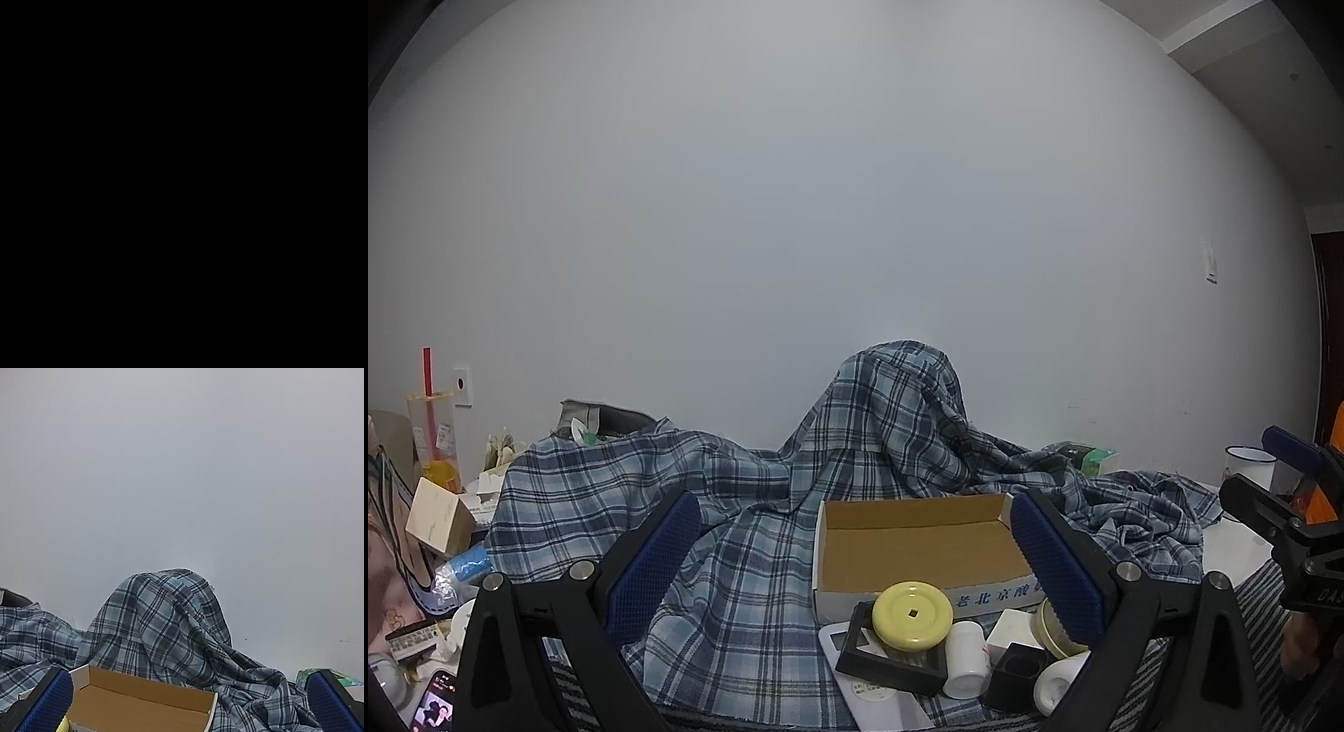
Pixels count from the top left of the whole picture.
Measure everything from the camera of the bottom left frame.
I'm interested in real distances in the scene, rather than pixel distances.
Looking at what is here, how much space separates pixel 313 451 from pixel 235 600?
1.432 feet

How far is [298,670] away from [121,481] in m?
0.655

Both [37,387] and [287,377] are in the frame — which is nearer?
[287,377]

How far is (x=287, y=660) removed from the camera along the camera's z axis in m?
0.597

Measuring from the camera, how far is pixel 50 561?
2.371 feet

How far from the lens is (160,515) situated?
683 mm

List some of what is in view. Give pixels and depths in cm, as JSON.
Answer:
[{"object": "open cardboard box", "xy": [139, 715], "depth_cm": 36.7}]

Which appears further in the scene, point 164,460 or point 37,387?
point 37,387

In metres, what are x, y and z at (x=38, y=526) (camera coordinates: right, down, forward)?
(-0.415, -0.079, 0.741)

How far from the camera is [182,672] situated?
0.485 metres

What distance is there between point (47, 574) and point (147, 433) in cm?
47.4

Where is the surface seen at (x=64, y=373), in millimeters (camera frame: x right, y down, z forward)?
(-416, -648, 794)

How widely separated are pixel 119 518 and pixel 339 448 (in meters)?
0.606

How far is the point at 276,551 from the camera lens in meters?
0.630

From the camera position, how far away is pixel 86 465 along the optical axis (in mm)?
735

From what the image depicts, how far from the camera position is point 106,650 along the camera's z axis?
497 millimetres

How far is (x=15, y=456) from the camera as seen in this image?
0.787 meters

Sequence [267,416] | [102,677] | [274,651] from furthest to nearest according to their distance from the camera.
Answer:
[267,416]
[274,651]
[102,677]
